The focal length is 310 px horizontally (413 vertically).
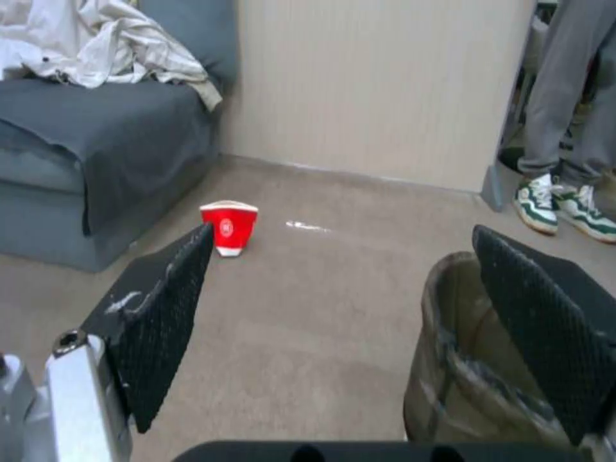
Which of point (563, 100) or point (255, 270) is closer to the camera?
point (255, 270)

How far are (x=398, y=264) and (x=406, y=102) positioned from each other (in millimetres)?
586

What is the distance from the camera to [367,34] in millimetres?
1180

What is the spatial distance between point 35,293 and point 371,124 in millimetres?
1138

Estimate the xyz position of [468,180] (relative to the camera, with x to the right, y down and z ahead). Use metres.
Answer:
(0.696, -0.171, 1.338)

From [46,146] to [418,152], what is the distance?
1.21m

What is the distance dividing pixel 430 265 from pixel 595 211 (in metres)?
0.78

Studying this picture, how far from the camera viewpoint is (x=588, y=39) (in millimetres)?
979

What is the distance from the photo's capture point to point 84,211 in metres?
0.63

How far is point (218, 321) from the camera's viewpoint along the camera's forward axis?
674 millimetres

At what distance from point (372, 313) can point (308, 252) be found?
0.24m

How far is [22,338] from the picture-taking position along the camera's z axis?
0.58 meters

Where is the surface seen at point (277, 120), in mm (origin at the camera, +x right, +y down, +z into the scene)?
(-120, -358, 1321)

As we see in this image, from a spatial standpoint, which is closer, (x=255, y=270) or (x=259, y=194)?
(x=255, y=270)

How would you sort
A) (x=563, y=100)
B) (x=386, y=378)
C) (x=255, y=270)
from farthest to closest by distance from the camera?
(x=563, y=100) > (x=255, y=270) > (x=386, y=378)

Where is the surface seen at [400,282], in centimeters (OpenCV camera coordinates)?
(25.4, 9.9, 85.0)

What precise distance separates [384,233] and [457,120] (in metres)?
0.54

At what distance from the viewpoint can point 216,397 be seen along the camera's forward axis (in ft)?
1.77

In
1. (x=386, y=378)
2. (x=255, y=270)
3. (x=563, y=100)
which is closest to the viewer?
(x=386, y=378)

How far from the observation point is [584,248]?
3.607 feet

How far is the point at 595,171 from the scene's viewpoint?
3.724 ft

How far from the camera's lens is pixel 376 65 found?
1.22 meters
